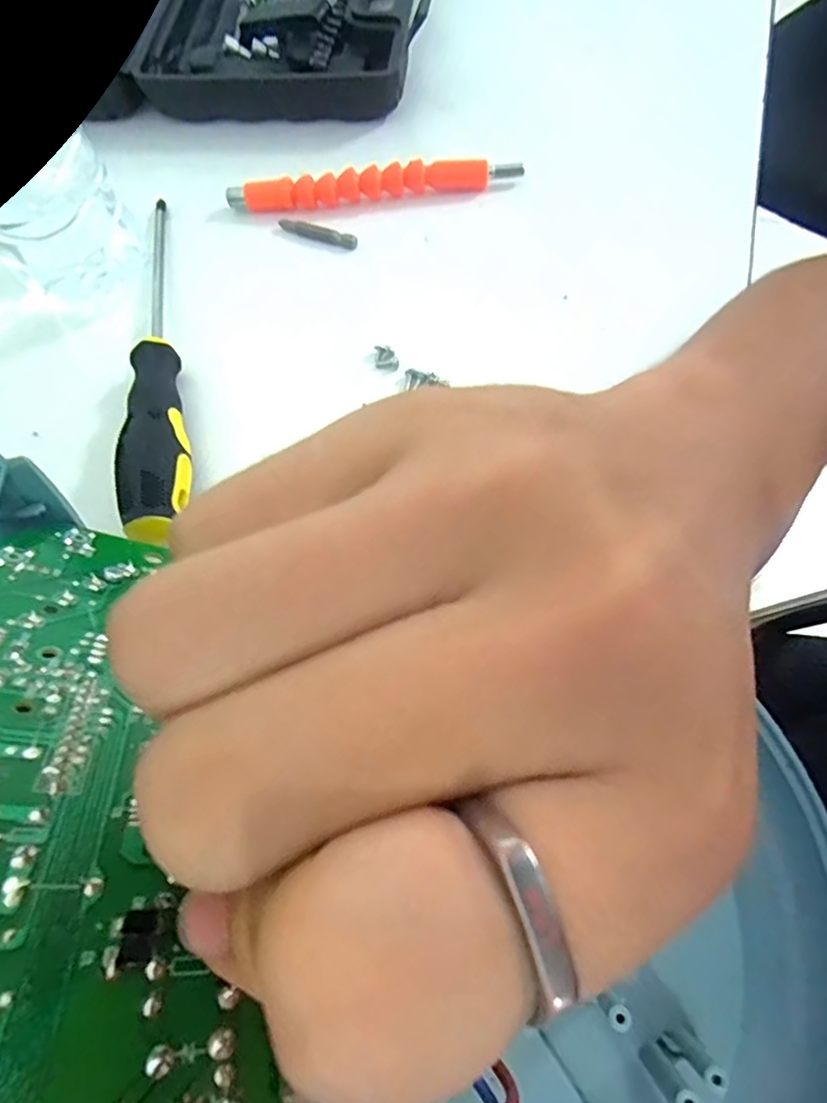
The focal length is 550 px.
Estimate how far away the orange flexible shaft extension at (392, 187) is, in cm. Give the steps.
Edges: (226, 201), (523, 167)
Actual span ≈ 17.2 cm
Apparent span = √((523 - 226)² + (201 - 167)²) = 299 px
Distance from the camera = focal length × actual span / apparent span = 550 × 17.2 / 299 = 31.6 cm
